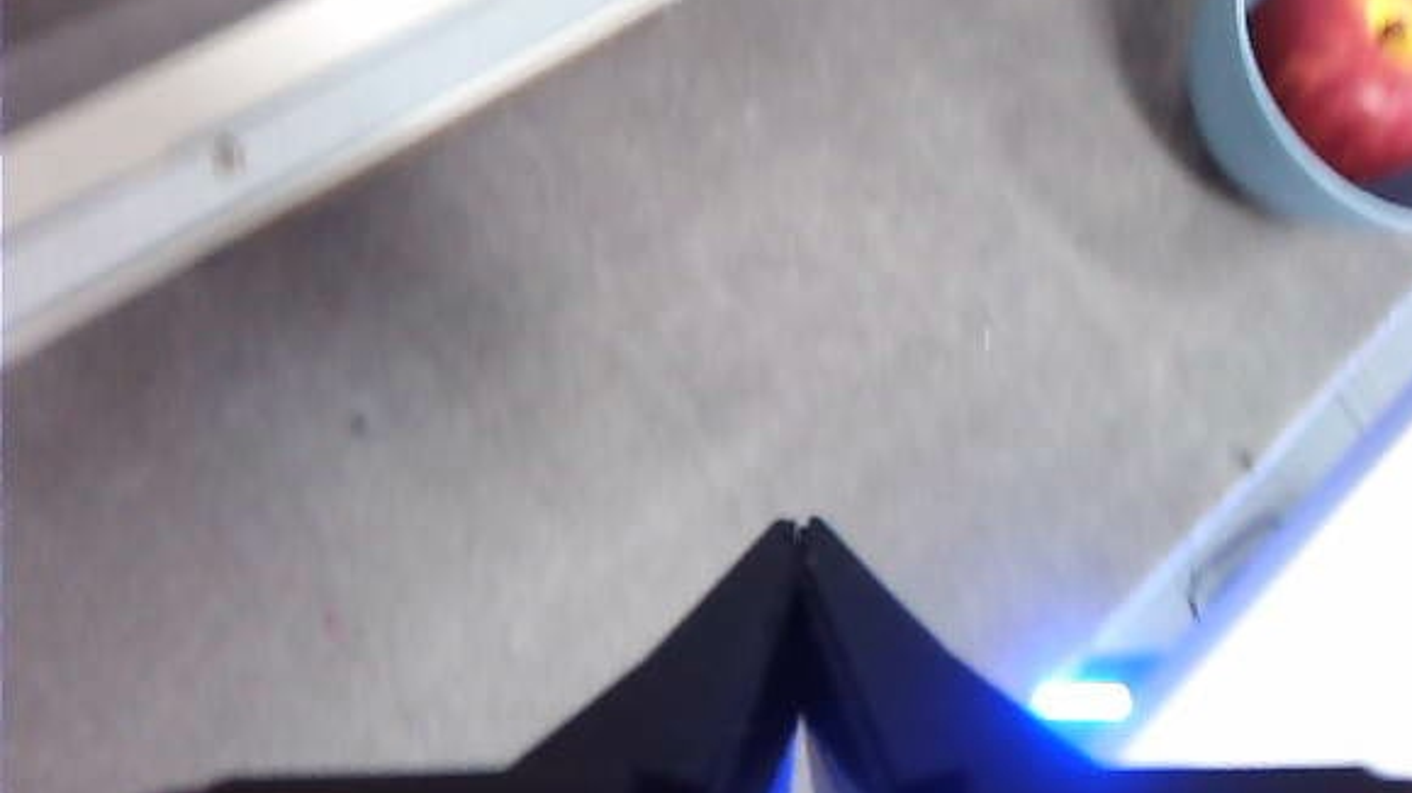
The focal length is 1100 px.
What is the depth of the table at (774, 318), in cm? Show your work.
Actual size ≈ 22.2 cm
Opposite edges: (584, 61), (1032, 666)
Apparent size = √((1032 - 584)² + (666 - 61)²) = 753 px
Distance = focal length · actual size / apparent size = 1100 · 22.2 / 753 = 32.4 cm
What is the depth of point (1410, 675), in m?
0.37
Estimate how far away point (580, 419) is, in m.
0.30
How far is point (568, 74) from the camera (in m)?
0.32
